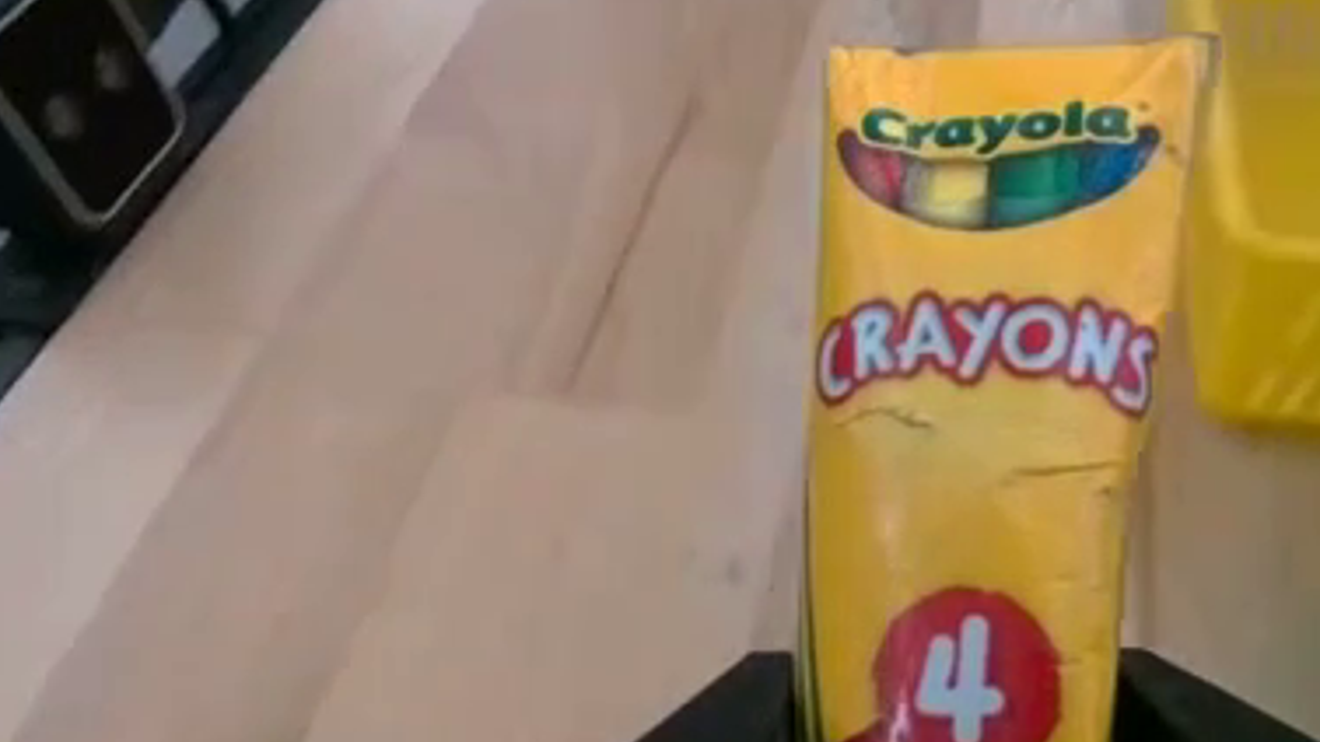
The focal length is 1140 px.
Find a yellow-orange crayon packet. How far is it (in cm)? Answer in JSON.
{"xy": [1006, 155], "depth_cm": 8.5}
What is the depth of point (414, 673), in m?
0.197
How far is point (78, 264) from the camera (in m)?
0.252
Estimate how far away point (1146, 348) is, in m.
0.085
